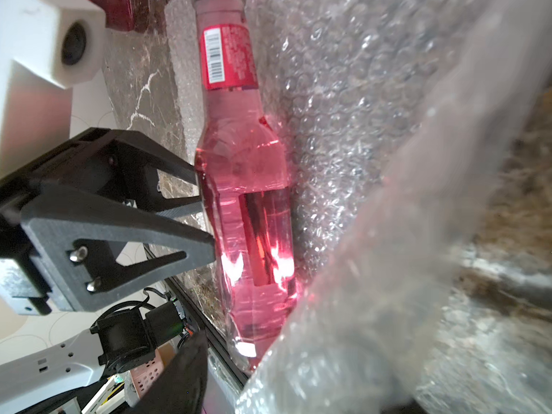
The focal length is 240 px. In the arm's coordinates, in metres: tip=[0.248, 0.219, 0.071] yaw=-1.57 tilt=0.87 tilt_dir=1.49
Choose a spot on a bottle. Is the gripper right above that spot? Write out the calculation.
Bottle: at (241, 167)
Spot straight below the gripper: (365, 273)
Offset right in the picture: about -0.055 m
Offset up in the picture: about 0.051 m
Picture right, in the arm's axes = (cos(yaw), sin(yaw)) = (cos(-1.57), sin(-1.57)) = (0.001, -1.000)
Picture up, in the arm's axes = (-sin(yaw), cos(yaw)) = (1.000, 0.001)
Move = offset right * picture right + offset up * picture up = -0.055 * (0.001, -1.000) + 0.051 * (1.000, 0.001) = (0.051, 0.055) m
Goal = tip + move = (0.248, 0.219) + (0.051, 0.055) = (0.299, 0.274) m
Length of the move = sqrt(0.051^2 + 0.055^2) = 0.075 m
Lined up (within 0.02 m)? 0.075 >= 0.02, so no
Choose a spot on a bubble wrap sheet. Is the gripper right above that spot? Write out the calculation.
Bubble wrap sheet: at (403, 78)
Spot straight below the gripper: (365, 273)
Offset right in the picture: about 0.003 m
Offset up in the picture: about 0.089 m
Picture right, in the arm's axes = (cos(yaw), sin(yaw)) = (cos(-1.57), sin(-1.57)) = (0.001, -1.000)
Picture up, in the arm's axes = (-sin(yaw), cos(yaw)) = (1.000, 0.001)
Move = offset right * picture right + offset up * picture up = 0.003 * (0.001, -1.000) + 0.089 * (1.000, 0.001) = (0.089, -0.003) m
Goal = tip + move = (0.248, 0.219) + (0.089, -0.003) = (0.337, 0.216) m
Length of the move = sqrt(0.089^2 + (-0.003)^2) = 0.089 m
Lined up (within 0.02 m)? 0.089 >= 0.02, so no
